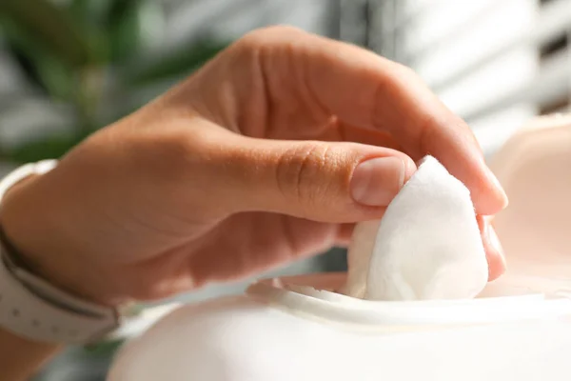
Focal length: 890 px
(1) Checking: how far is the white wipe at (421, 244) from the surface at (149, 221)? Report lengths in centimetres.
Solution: 16.2 centimetres
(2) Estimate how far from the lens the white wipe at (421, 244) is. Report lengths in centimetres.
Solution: 28.1 centimetres
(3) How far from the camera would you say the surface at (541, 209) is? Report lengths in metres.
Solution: 0.332 metres
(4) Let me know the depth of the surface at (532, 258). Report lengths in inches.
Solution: 12.8 inches
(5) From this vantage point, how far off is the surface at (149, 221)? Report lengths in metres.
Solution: 0.405 metres
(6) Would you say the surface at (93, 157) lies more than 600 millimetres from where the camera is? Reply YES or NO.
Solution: NO
